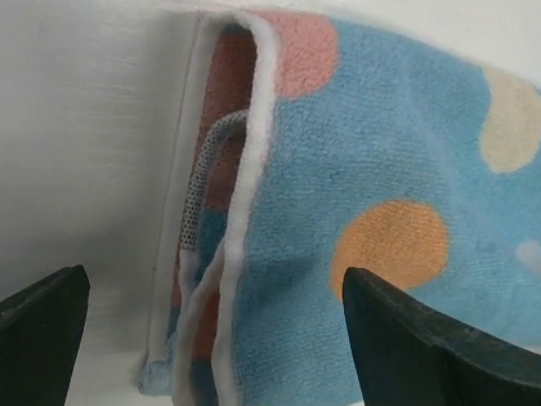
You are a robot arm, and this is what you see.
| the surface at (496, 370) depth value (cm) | 7 |
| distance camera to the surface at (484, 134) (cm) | 20 |
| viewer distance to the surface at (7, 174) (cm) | 12 |
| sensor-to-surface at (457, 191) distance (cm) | 19 |
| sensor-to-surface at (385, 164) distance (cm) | 16 |
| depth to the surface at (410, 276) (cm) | 18 |
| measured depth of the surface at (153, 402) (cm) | 17 |
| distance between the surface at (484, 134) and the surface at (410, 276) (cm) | 6 |
